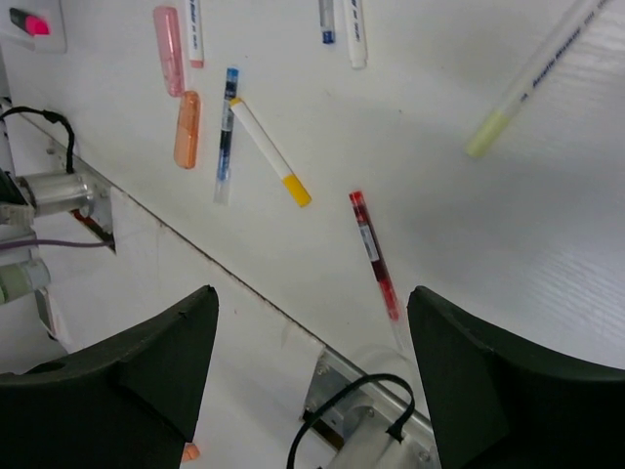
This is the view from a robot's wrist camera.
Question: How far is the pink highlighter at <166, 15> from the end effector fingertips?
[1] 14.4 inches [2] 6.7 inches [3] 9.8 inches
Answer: [1] 14.4 inches

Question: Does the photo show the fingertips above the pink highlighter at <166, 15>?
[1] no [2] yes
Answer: [1] no

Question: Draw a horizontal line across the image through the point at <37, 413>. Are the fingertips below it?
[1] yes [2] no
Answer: [2] no

